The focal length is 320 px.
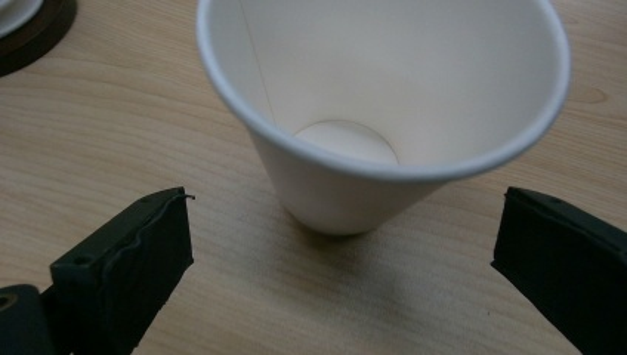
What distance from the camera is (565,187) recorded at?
0.538 feet

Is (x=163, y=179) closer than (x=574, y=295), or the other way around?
(x=574, y=295)

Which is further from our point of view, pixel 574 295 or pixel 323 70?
pixel 323 70

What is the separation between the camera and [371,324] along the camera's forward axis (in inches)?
5.18

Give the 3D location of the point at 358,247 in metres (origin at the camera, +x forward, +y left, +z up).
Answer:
(0.146, -0.021, -0.032)

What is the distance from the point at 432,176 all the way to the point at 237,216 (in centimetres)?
10.6

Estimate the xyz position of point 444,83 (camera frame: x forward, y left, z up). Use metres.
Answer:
(0.116, -0.048, 0.034)

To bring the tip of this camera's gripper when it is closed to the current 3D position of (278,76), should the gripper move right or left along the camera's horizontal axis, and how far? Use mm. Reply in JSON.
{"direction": "left", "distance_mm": 22}

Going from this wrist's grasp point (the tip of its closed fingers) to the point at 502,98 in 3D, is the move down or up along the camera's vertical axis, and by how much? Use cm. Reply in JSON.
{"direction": "up", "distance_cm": 2.9}

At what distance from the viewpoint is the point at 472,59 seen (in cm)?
10.5

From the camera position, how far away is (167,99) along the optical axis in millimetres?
178

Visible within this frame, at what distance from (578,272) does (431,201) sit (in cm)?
9.2

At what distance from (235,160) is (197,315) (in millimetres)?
73

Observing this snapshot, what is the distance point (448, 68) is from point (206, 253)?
12.3cm

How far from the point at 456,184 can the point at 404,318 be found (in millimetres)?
71

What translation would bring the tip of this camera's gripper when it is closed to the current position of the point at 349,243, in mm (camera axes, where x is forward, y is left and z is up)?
(34, -8, -24)

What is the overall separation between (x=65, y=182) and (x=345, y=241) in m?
0.14

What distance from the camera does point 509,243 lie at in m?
0.08

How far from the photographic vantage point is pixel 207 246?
0.471ft

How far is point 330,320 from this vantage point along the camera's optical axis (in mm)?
132

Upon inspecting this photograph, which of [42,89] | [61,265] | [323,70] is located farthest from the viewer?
[42,89]

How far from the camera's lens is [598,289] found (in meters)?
0.06

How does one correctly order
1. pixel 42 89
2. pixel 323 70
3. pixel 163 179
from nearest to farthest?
pixel 323 70 → pixel 163 179 → pixel 42 89

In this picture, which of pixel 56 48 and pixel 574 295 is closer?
pixel 574 295

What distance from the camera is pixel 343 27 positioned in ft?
0.40

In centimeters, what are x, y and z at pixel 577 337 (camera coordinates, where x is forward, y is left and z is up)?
(6.6, -5.5, -3.3)

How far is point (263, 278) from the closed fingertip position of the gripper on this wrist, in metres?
0.05
